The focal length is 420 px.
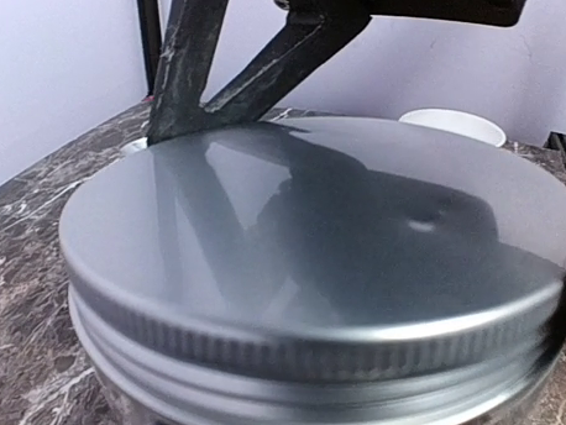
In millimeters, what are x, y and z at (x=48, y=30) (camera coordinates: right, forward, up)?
(-367, 554, 285)

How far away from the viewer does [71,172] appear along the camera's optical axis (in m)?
0.51

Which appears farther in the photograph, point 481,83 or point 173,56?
point 481,83

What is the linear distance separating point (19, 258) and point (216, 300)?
16.17 inches

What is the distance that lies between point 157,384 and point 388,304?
0.03 metres

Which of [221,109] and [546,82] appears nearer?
[221,109]

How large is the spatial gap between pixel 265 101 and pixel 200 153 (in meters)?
0.04

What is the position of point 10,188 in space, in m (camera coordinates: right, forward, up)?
(-0.367, 0.492, 0.036)

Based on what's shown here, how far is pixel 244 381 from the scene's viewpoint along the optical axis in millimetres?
36

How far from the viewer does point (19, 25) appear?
1.646 feet

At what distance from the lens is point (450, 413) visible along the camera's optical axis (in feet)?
0.12

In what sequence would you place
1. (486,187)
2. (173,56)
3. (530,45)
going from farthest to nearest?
(530,45)
(173,56)
(486,187)

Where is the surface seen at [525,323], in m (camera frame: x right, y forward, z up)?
(0.024, 0.036, -0.011)

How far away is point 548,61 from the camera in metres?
0.51

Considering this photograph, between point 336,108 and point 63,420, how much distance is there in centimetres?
61.2

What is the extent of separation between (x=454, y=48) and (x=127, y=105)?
1.920 feet

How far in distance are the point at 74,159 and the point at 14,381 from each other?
37.5 cm

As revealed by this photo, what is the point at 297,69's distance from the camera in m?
0.11

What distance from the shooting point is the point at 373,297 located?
0.120 ft

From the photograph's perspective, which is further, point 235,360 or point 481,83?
point 481,83

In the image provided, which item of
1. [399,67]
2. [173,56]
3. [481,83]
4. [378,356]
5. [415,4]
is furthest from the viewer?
[399,67]

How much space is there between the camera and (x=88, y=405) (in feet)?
0.74

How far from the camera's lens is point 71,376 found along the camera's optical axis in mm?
246
